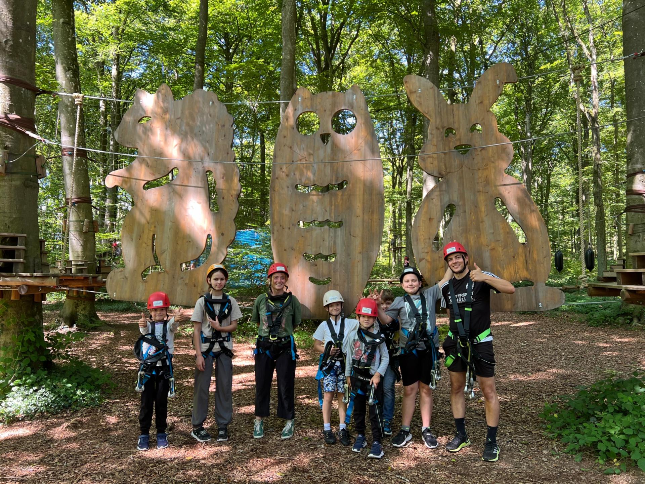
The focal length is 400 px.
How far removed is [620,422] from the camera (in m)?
3.72

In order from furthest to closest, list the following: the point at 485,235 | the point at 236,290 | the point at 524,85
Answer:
the point at 524,85, the point at 236,290, the point at 485,235

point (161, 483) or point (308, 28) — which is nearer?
point (161, 483)

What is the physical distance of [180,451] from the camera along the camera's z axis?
3.84 m

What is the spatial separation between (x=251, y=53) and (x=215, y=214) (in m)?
11.4

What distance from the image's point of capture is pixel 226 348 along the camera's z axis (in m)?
4.12

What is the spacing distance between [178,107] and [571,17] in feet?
60.1

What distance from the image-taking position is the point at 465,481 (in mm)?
3346

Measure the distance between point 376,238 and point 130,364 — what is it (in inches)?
196

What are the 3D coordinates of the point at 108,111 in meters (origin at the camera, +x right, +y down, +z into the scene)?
(-8.93, -5.44, 16.83)

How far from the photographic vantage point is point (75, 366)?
17.7ft

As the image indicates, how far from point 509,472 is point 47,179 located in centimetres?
1600

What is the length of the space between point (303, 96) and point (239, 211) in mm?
10615

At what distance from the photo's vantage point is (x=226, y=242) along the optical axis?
5031 millimetres

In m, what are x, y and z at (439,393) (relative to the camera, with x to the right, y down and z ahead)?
(1.65, 2.14, 5.70)

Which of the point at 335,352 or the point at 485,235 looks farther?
the point at 485,235

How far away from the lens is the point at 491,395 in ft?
12.1

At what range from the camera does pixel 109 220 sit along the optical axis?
1164cm

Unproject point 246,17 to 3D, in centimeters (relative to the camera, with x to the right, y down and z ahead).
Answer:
(-293, -863, 1552)

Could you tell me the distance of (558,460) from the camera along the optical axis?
12.0 feet

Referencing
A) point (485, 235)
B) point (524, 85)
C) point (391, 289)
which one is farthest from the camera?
point (524, 85)

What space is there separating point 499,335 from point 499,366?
3.07 m

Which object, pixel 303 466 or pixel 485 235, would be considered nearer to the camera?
pixel 303 466
